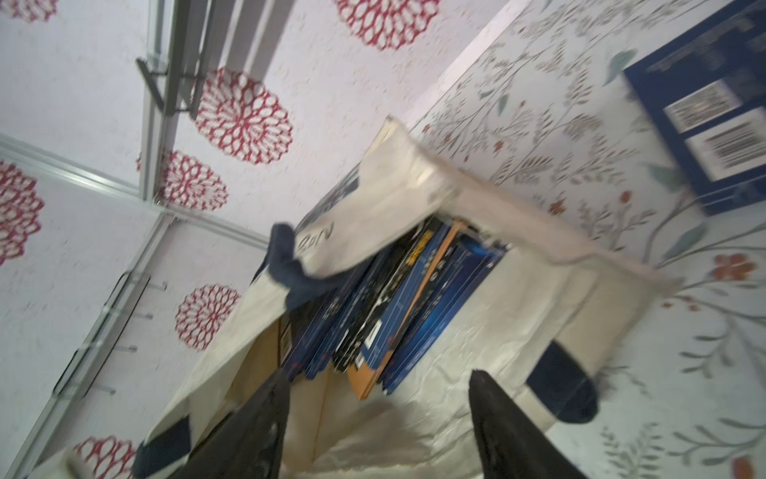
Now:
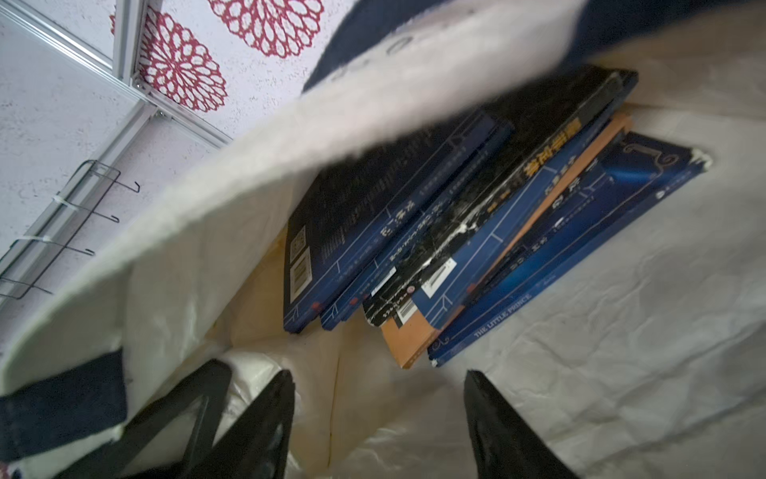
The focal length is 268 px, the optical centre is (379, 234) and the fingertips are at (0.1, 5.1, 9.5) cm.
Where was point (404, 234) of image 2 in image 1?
[346, 309]
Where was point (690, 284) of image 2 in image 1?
[501, 323]
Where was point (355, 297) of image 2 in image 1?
[324, 354]
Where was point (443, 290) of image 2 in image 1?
[375, 343]
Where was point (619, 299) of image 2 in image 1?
[474, 335]
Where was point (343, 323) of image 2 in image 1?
[321, 373]
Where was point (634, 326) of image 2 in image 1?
[479, 353]
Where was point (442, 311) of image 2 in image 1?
[375, 358]
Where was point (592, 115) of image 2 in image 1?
[438, 225]
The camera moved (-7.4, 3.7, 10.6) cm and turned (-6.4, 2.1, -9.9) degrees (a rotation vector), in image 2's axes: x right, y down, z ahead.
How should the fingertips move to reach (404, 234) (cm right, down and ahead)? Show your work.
Match in image 1: (346, 309)
Lens distortion: small
With the camera's turn undone = (346, 309) rotated by (6.4, -2.1, 9.9) degrees = (327, 271)
Disparity in x = 327 - 404 = -77 px
Pixels from centre = 327 - 379 = -52 px
Depth = (focal length * move right - pixels from centre * move ahead) / disparity = (268 * (-7.4) - (-52) * 10.6) / (-77) = (-1983.2 - (-551.2)) / (-77) = -1432 / (-77) = 18.6 cm
Right of the camera = (x - centre x) * depth / focal length = (404 - 379) * 18.6 / 268 = 1.7 cm
Down from the camera = (y - centre y) * depth / focal length = (234 - 234) * 18.6 / 268 = 0.0 cm
Offset = (right, down, depth) - fingertips = (1.7, 0.0, 18.6) - (0.1, 5.1, 9.5) = (1.6, -5.1, 9.1) cm
Between the fingers? no
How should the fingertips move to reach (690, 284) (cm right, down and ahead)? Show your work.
Match in image 1: (501, 323)
Lens distortion: small
With the camera's turn undone = (501, 323) rotated by (6.4, -2.1, 9.9) degrees = (472, 308)
Disparity in x = 472 - 690 = -218 px
Pixels from centre = 472 - 379 = 93 px
Depth = (focal length * move right - pixels from centre * move ahead) / disparity = (268 * (-7.4) - 93 * 10.6) / (-218) = (-1983.2 - 985.8) / (-218) = -2969 / (-218) = 13.6 cm
Right of the camera = (x - centre x) * depth / focal length = (690 - 379) * 13.6 / 268 = 15.8 cm
Down from the camera = (y - centre y) * depth / focal length = (284 - 234) * 13.6 / 268 = 2.5 cm
Offset = (right, down, depth) - fingertips = (15.8, 2.5, 13.6) - (0.1, 5.1, 9.5) = (15.7, -2.6, 4.1) cm
Between the fingers? no
